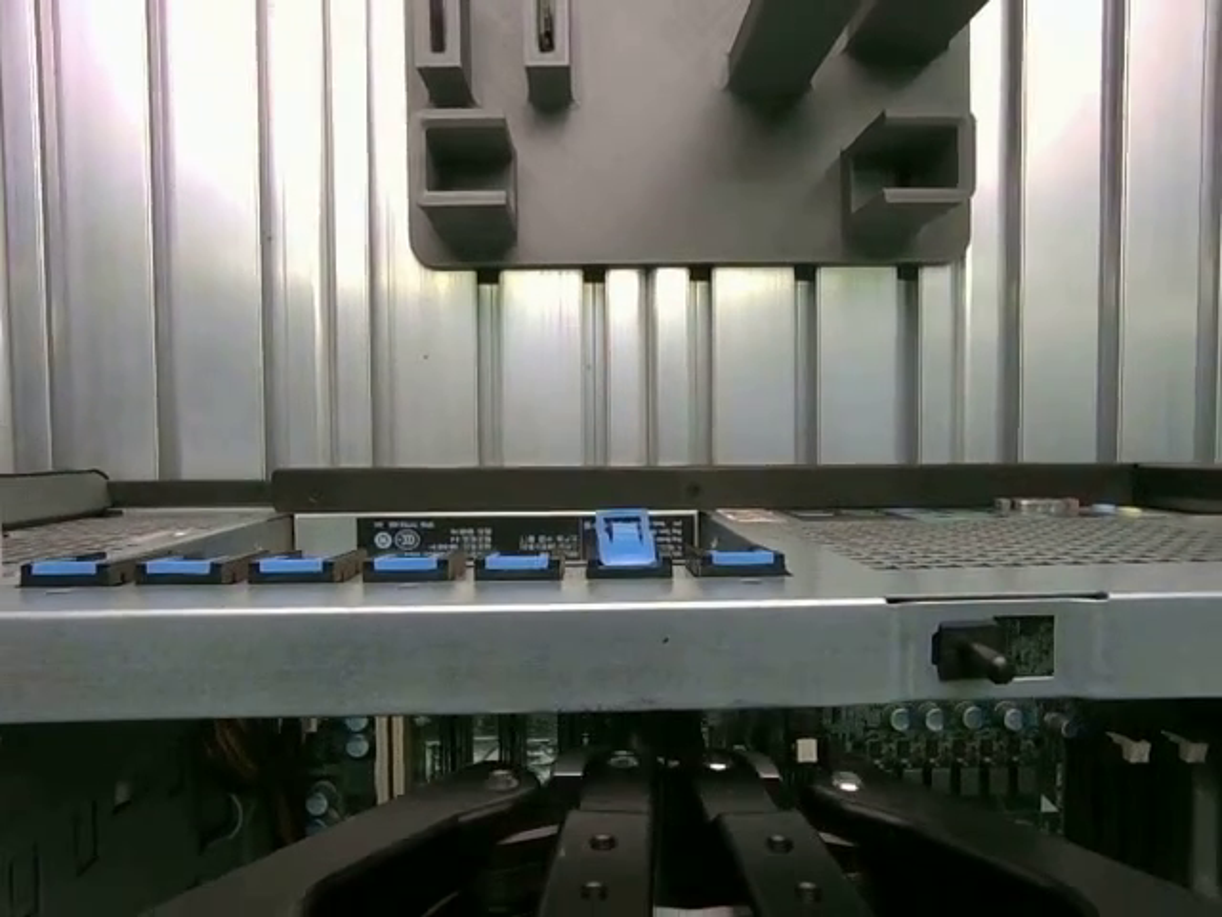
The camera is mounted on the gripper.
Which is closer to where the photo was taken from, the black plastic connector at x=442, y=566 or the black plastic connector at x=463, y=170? The black plastic connector at x=442, y=566
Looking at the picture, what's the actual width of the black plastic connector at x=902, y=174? Around 47 mm
